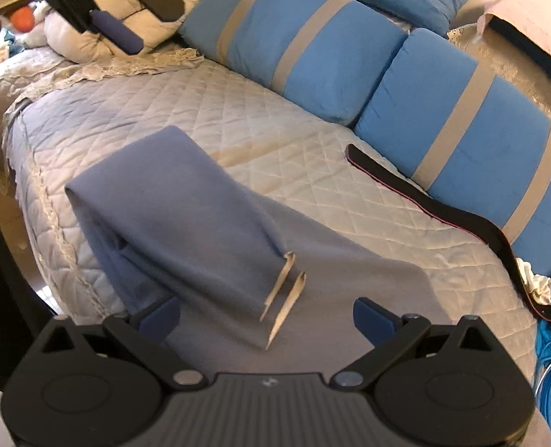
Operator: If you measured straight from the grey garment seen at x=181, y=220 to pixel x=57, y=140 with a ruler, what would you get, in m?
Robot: 0.279 m
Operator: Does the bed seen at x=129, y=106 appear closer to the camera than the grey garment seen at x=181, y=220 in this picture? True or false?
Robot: false
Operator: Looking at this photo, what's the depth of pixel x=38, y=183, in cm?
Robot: 25.1 cm
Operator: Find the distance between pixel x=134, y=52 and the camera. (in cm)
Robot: 17.7 cm
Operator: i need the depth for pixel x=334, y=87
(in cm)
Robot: 54.9 cm
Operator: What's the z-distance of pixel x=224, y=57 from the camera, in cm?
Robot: 65.7 cm
